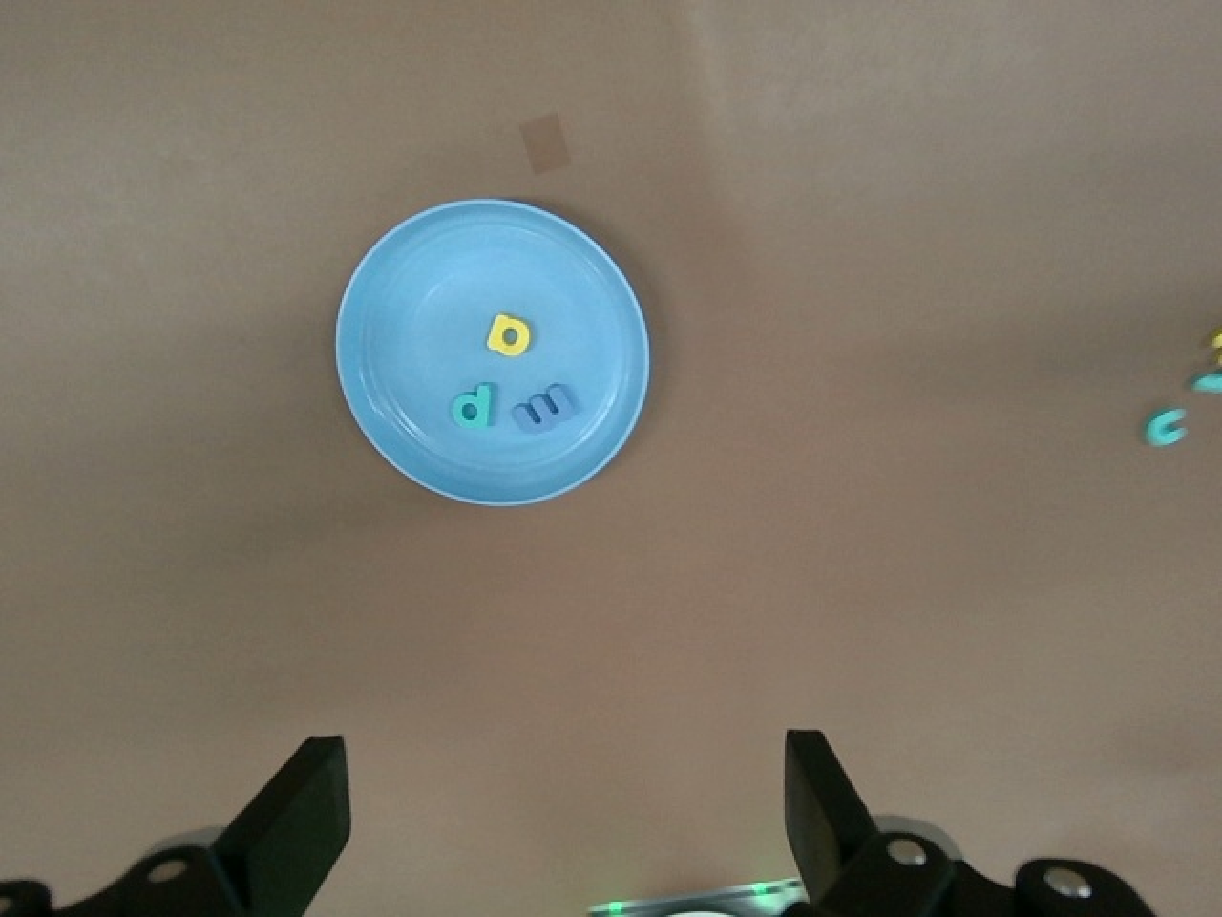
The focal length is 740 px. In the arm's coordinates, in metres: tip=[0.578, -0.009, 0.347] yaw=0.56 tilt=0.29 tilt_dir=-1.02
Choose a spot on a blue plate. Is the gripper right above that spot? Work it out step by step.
Blue plate: pixel (493, 342)
Going straight down, the gripper lands at: (601, 362)
Error right in the picture ≈ -0.069 m
Error up in the picture ≈ 0.016 m
Picture right, in the arm's axes = (cos(yaw), sin(yaw)) = (cos(0.56), sin(0.56)) = (0.847, 0.531)
Picture up, in the arm's axes = (-sin(yaw), cos(yaw)) = (-0.531, 0.847)
Move = error right × picture right + error up × picture up = -0.069 × (0.847, 0.531) + 0.016 × (-0.531, 0.847) = (-0.067, -0.023) m
Goal = tip + move = (0.578, -0.009) + (-0.067, -0.023) = (0.511, -0.032) m
Length of the move = √((-0.067)² + (-0.023)²) = 0.071 m
Lined up (within 0.02 m)? 0.071 ≥ 0.02, so no
